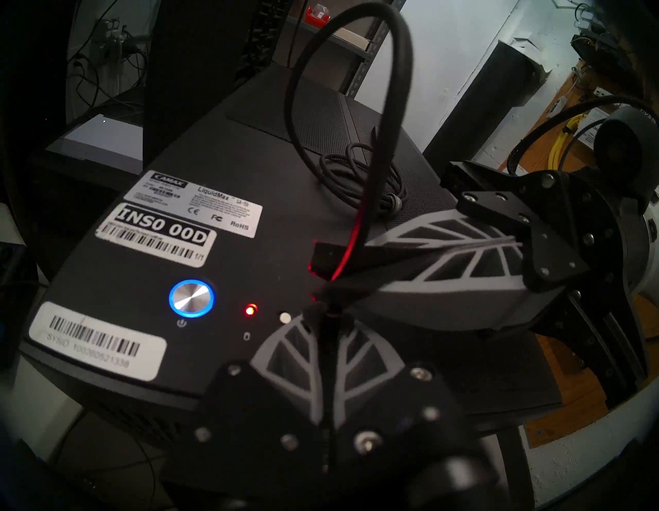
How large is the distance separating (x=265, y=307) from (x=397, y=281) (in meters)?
0.062

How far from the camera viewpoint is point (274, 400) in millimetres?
66

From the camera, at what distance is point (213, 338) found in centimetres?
9.2

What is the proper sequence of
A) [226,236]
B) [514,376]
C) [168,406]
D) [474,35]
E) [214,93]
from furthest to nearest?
1. [474,35]
2. [214,93]
3. [514,376]
4. [226,236]
5. [168,406]

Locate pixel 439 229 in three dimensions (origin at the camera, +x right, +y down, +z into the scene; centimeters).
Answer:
(4.2, -0.9, 9.2)

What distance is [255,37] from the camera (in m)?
0.357

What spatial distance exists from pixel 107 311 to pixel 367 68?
142.9 centimetres

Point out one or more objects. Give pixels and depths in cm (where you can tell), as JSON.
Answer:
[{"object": "red light", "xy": [250, 309], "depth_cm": 10.7}, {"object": "cable", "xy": [388, 107]}, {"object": "blue-lit power button", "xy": [191, 297], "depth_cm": 9.8}]

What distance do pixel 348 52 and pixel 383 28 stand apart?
30.7 cm

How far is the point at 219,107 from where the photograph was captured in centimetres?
23.0

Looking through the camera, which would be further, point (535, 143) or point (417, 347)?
point (535, 143)

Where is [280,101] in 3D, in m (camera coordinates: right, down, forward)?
(-0.063, -0.202, 0.317)

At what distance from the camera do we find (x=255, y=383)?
2.79 inches

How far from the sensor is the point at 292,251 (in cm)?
14.1

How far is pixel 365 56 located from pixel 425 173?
1063 mm

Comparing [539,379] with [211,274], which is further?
[539,379]

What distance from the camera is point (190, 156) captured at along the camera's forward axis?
0.516 feet

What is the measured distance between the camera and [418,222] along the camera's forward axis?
95 millimetres
